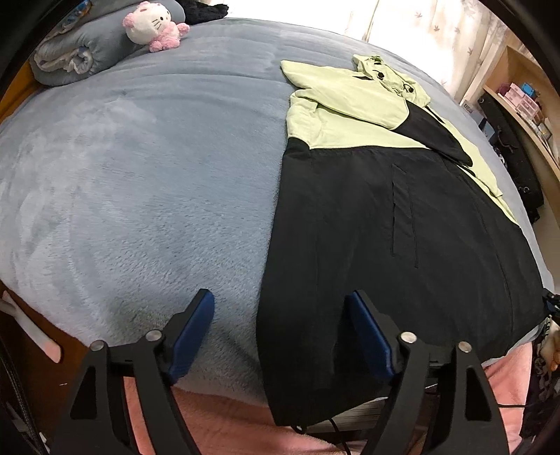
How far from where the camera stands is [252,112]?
21.5 cm

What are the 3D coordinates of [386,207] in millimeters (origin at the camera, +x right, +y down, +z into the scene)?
(92, -25, 165)

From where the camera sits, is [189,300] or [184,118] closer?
[189,300]

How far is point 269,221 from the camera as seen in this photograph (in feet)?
0.476

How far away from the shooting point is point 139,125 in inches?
7.09

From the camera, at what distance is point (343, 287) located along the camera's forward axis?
0.400 feet

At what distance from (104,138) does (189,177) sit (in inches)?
5.55

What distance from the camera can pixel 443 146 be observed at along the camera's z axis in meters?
0.286

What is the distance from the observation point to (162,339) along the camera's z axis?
0.068 meters

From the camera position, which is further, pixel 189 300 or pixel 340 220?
pixel 340 220

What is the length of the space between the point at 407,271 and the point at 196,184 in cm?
16.9

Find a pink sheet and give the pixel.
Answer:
(228, 420)

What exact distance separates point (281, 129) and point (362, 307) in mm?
186

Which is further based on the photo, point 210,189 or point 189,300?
point 210,189

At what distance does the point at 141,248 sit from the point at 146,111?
0.641 feet

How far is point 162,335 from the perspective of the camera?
7.0 centimetres

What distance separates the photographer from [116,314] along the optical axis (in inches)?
3.77

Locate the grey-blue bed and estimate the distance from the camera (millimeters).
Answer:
(139, 174), 148 millimeters

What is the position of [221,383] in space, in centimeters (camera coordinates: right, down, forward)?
(-3.1, 8.0, 9.6)
